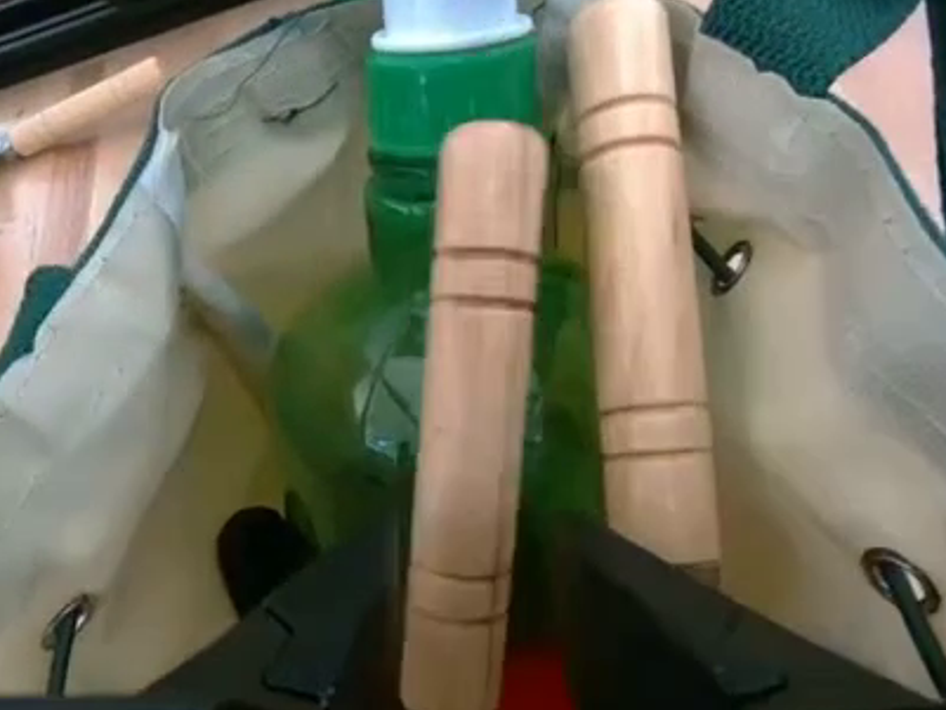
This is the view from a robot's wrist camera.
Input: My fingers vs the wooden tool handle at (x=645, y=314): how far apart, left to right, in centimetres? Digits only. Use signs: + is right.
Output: +2.7
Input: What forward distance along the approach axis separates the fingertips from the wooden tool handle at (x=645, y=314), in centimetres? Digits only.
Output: 1.6
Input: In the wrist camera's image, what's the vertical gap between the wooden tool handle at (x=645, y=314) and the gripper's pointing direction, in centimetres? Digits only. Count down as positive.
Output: -2.9
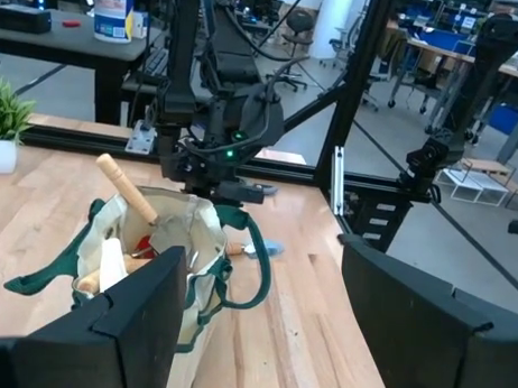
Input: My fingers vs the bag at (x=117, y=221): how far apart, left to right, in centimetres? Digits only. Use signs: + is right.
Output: -12.9
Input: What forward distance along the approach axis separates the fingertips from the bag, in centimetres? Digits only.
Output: 25.4
